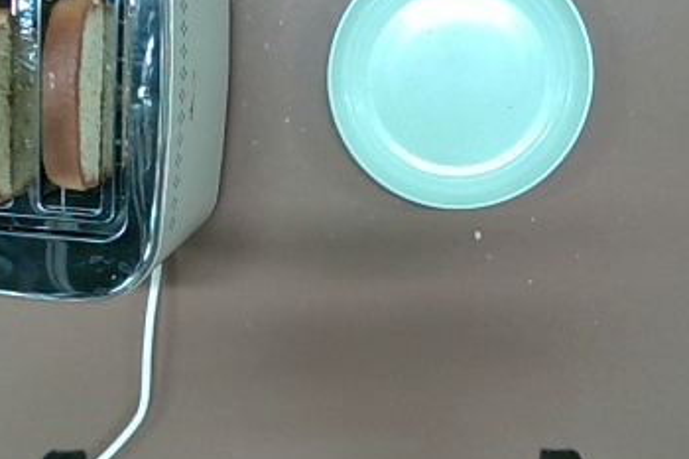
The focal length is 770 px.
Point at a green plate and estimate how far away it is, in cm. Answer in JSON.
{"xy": [461, 65], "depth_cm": 58.9}
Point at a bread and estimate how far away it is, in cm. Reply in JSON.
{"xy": [79, 42], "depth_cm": 38.0}
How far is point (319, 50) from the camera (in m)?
0.60
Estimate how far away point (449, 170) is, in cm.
60.1
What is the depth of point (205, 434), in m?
0.65
